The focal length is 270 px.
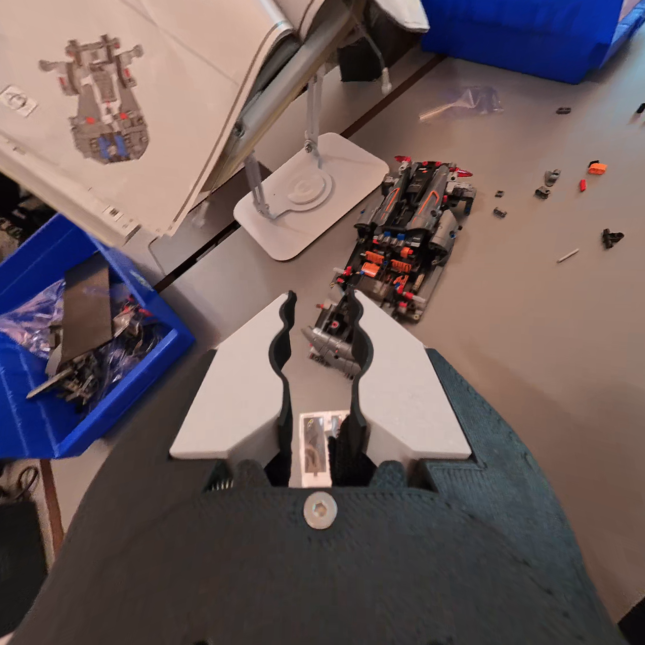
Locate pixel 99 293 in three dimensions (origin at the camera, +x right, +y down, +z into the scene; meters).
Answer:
(-0.314, -0.042, 0.382)

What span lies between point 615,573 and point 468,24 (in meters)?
0.679

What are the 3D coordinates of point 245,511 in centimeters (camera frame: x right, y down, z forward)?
(-1.4, 3.4, 4.9)

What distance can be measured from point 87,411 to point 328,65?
75.3 centimetres

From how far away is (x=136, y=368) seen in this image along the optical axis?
1.095ft

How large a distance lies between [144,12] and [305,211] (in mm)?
251

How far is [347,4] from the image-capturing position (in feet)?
0.904

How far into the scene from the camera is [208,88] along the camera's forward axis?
21.0cm

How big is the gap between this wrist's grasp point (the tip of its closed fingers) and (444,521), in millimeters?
118

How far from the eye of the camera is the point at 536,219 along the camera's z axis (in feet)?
1.077

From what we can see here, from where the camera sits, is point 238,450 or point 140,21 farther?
point 140,21

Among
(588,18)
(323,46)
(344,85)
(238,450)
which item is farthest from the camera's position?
(344,85)

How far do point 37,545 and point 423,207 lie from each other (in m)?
0.604

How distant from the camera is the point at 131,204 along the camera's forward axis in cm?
21.6

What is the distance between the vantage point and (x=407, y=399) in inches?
2.96

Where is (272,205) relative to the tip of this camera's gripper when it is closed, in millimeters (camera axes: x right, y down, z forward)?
(-81, -174, 288)

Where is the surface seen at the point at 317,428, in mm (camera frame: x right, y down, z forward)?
(-6, 120, 306)

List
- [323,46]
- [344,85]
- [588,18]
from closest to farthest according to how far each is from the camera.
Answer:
[323,46] → [588,18] → [344,85]

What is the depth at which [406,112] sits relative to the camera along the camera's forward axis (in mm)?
447

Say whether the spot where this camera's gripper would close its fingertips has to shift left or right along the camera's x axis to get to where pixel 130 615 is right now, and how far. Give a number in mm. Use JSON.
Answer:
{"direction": "left", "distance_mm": 27}

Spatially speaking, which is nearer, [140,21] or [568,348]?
[140,21]

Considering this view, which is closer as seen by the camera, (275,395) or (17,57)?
(275,395)

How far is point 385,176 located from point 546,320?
0.261 meters

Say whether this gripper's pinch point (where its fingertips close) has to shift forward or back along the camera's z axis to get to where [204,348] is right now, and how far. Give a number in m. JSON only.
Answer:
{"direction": "forward", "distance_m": 0.230}

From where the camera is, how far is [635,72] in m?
0.365

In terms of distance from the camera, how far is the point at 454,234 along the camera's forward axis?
1.001 feet

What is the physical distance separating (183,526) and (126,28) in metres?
0.319
